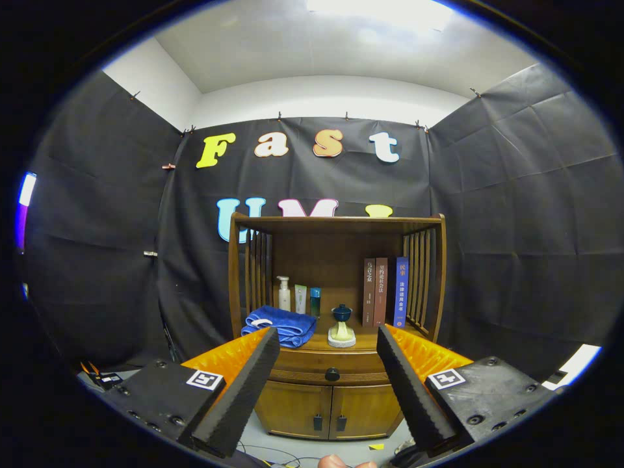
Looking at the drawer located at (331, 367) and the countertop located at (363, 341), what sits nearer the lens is the drawer.
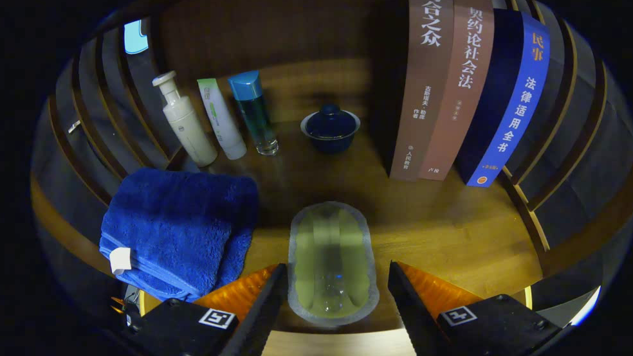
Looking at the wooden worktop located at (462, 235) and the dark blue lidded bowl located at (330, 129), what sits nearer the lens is the wooden worktop.
